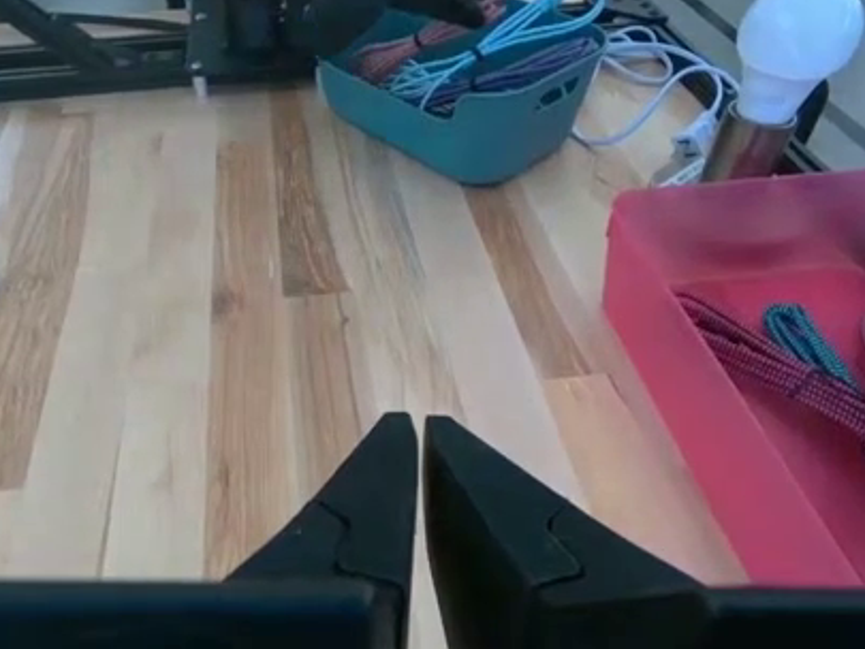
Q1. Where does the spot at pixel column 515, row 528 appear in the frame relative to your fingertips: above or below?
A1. below

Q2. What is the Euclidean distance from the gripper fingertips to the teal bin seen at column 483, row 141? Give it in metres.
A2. 0.392 metres

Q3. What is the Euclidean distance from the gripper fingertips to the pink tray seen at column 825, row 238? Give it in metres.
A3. 0.415 metres

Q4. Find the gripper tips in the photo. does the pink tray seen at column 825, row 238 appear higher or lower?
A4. higher

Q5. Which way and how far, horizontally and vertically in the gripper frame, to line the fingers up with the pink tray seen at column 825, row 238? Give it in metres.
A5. right: 0.272 metres / down: 0.042 metres

